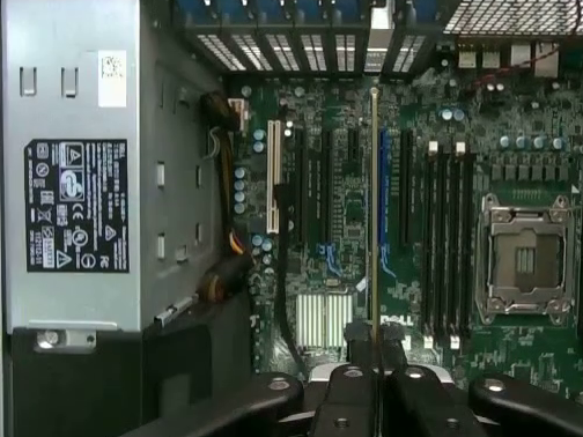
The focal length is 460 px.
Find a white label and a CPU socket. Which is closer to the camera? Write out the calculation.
White label: pixel (110, 61), depth: about 21.5 cm
CPU socket: pixel (524, 242), depth: about 35.7 cm
Compare the depths: 21.5 < 35.7
Closer: white label
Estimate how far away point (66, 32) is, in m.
0.214
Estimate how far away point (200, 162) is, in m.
0.310
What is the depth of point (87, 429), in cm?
21.9
